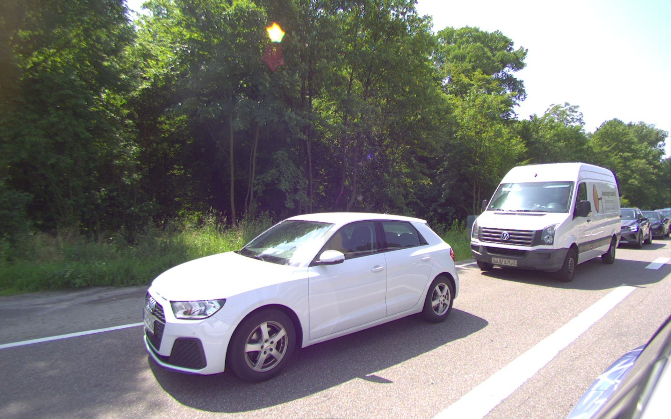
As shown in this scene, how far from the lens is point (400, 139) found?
19.8 metres

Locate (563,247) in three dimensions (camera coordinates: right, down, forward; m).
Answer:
(4.59, 0.80, 6.84)

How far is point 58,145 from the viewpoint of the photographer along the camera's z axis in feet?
32.3

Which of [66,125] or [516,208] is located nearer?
[516,208]

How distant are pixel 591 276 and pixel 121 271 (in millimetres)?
9690

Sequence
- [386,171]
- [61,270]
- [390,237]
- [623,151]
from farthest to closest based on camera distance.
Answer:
[623,151], [386,171], [61,270], [390,237]

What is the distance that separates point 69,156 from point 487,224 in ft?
34.5

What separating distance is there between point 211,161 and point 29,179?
7.94 metres

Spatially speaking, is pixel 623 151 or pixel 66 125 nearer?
pixel 66 125

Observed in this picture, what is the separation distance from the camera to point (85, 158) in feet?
33.0

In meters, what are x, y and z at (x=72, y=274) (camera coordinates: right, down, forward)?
(-4.69, 1.20, 6.29)

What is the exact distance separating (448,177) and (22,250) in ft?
102

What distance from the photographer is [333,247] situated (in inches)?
166

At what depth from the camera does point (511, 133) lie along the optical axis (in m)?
36.2

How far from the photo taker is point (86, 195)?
1074 centimetres

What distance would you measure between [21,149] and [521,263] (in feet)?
38.9

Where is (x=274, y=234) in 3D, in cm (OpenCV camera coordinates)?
(-73, 37, 454)

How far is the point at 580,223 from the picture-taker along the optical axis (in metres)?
7.39

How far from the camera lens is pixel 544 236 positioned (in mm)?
6933

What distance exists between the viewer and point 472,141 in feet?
107

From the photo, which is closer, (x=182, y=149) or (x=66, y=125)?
(x=66, y=125)

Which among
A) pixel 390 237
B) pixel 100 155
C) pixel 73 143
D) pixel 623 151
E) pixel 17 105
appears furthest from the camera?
pixel 623 151

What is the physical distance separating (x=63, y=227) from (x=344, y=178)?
14.2 metres
